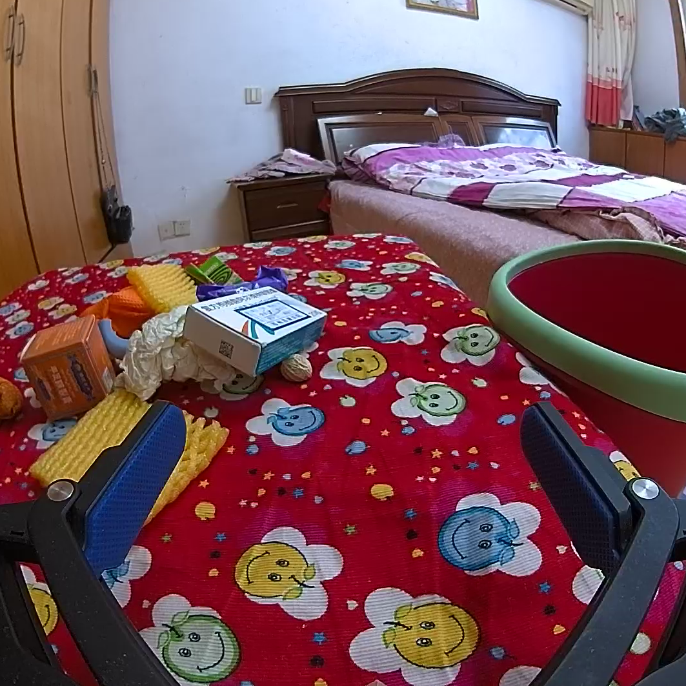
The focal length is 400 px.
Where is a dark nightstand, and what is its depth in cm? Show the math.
Location: (277, 209)
Edges: (241, 212), (319, 203)
Apparent size = sqrt((319 - 241)**2 + (212 - 203)**2) = 79 px
Real size ~ 37.2 cm
Distance from the camera = focal length * real size / apparent size = 400 * 37.2 / 79 = 188.4 cm
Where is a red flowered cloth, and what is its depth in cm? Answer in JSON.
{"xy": [370, 530], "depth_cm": 12.5}
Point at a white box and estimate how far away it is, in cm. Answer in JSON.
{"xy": [255, 329], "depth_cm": 19.7}
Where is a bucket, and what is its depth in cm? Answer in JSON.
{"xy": [646, 335], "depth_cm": 32.7}
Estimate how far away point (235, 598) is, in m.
0.097
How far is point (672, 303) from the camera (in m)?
0.298
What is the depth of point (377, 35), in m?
2.006
